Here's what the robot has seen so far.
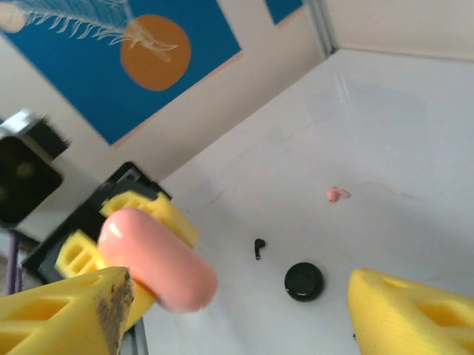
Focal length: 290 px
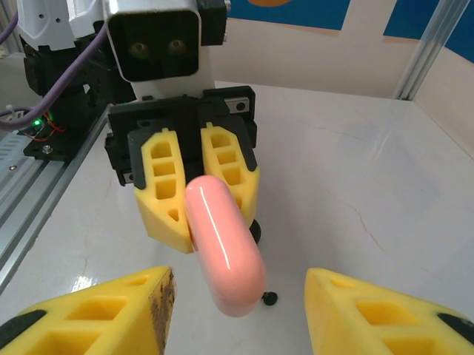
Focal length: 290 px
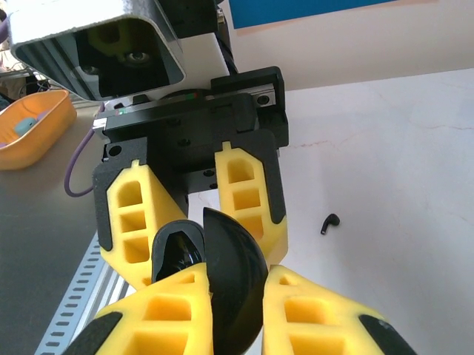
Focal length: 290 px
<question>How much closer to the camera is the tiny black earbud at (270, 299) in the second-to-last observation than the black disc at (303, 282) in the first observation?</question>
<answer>5.3 cm</answer>
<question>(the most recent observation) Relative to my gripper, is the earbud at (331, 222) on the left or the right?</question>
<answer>right</answer>
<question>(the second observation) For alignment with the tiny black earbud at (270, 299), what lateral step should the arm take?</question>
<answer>right by 3.4 cm</answer>
